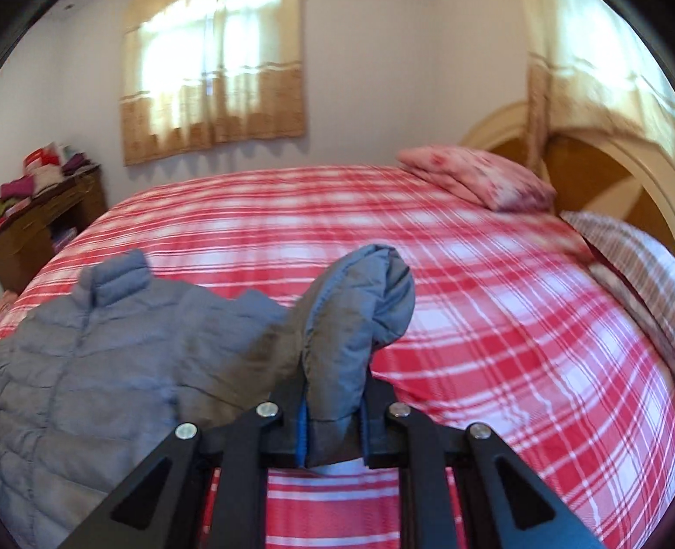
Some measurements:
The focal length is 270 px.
**is the pink pillow at [473, 177] more distant from the lens than the bedspread at [512, 343]**
Yes.

**So how far away from us is the spot at pixel [257, 218] in this picture?**
0.627m.

**In terms of distance to the camera, which is greater: the spot at pixel [376, 152] or the spot at pixel [476, 244]?**
The spot at pixel [376, 152].

**In this picture, how far from the camera is the spot at pixel [290, 98]?**
1.654m.

